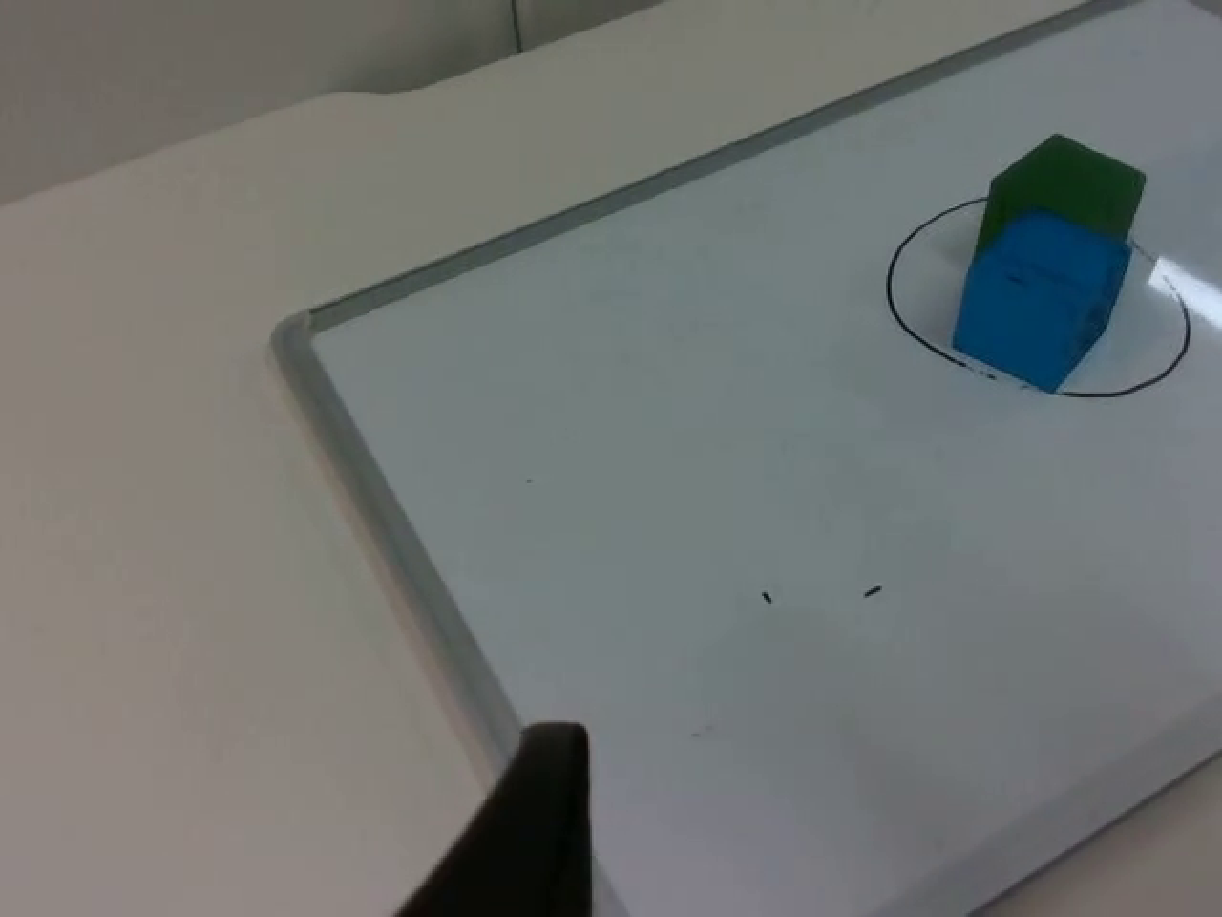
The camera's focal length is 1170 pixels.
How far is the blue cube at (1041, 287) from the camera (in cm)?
48.4
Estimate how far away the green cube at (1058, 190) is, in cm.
49.8
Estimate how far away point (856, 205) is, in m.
0.61
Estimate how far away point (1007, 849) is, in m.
0.39
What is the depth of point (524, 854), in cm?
9.0
